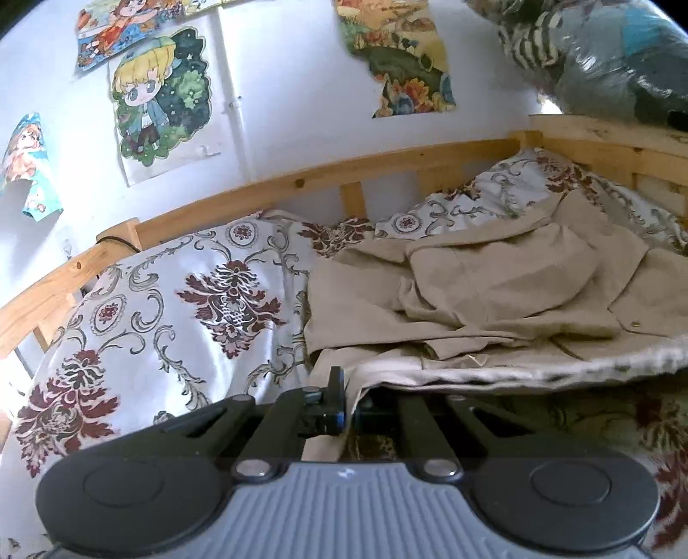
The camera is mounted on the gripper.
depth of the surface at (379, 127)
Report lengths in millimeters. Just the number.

689

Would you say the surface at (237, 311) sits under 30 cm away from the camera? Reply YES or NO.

NO

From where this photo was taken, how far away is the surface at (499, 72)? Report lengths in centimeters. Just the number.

67.3

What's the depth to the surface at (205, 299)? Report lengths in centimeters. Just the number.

42.2

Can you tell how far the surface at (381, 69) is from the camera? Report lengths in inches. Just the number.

24.8

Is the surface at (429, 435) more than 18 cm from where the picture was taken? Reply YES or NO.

NO

